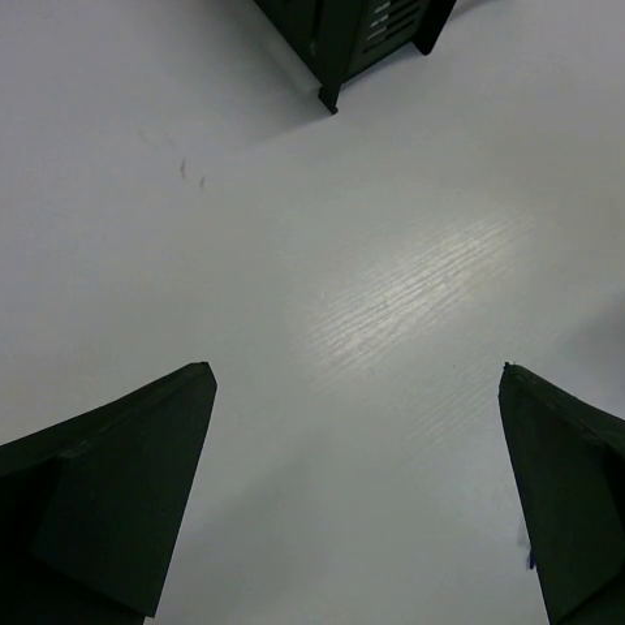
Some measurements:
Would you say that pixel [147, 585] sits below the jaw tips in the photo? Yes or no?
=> Yes
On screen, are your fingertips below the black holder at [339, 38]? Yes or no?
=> Yes
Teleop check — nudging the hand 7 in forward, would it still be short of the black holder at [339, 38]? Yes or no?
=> Yes
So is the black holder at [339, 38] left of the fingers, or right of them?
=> left
